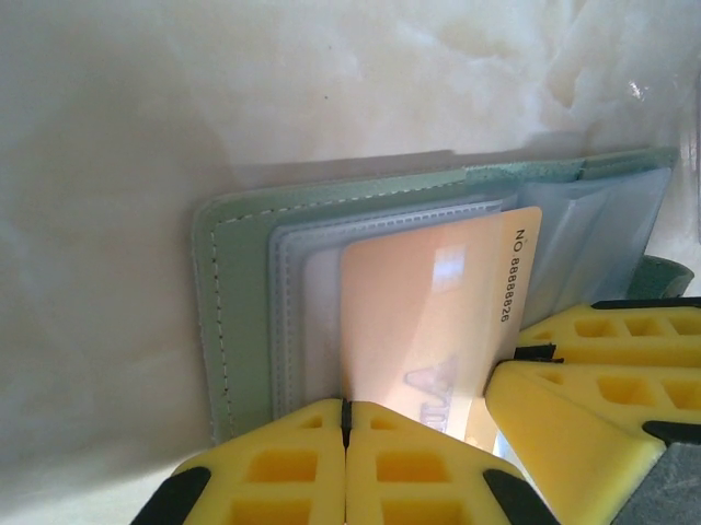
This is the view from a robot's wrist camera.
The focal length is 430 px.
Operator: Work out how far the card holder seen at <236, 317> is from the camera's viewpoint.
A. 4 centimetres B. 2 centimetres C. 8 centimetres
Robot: C. 8 centimetres
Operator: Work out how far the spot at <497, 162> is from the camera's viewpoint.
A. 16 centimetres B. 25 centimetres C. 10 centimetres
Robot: C. 10 centimetres
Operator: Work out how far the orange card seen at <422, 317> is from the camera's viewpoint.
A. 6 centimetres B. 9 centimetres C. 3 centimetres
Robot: B. 9 centimetres
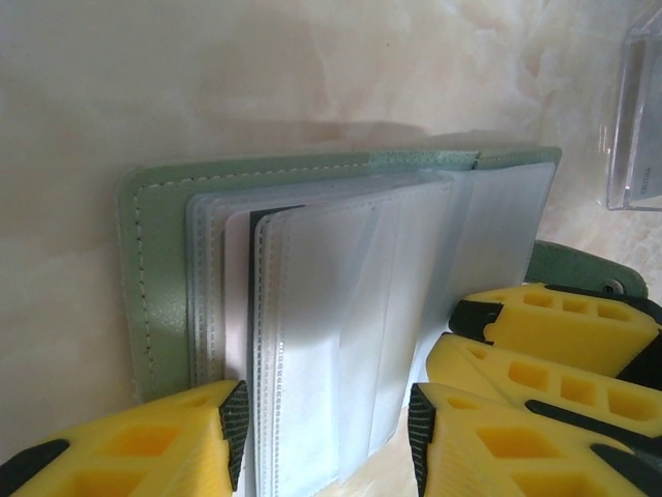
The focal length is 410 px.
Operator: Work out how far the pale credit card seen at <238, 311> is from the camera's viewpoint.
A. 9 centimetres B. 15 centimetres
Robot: A. 9 centimetres
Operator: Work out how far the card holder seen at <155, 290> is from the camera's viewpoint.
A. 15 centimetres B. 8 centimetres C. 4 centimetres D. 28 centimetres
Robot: B. 8 centimetres
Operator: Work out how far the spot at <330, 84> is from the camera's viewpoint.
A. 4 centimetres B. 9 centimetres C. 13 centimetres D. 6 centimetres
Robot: B. 9 centimetres
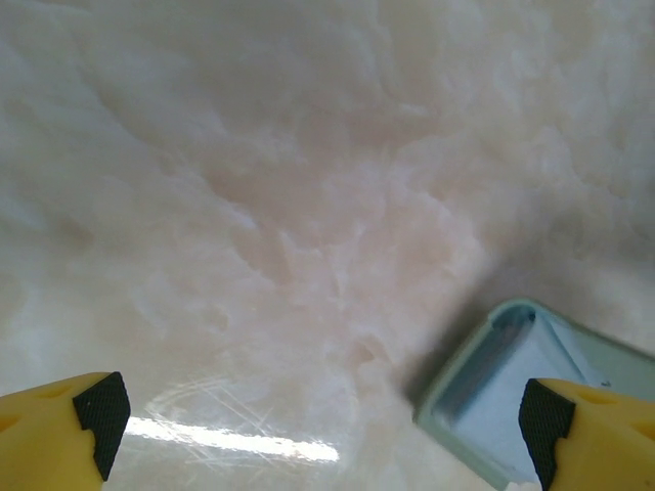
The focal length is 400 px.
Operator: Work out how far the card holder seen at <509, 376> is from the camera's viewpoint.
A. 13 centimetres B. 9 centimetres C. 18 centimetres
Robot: C. 18 centimetres
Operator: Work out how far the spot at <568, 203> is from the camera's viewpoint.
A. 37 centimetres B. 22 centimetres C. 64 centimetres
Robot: B. 22 centimetres
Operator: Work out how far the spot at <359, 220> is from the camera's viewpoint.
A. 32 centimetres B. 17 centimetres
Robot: B. 17 centimetres
